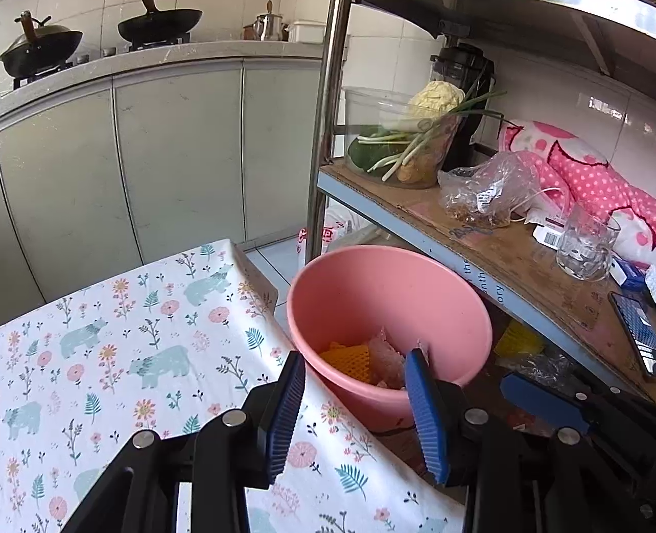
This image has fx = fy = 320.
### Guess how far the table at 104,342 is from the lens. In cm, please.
About 26.3 centimeters.

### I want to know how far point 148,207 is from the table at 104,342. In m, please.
Around 0.722 meters.

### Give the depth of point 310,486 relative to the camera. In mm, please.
About 183 millimeters from the camera.

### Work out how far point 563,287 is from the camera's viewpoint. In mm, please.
It's about 324 millimeters away.

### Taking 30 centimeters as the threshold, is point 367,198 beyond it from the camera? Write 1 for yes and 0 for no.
1

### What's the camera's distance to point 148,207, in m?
About 0.854 meters from the camera.

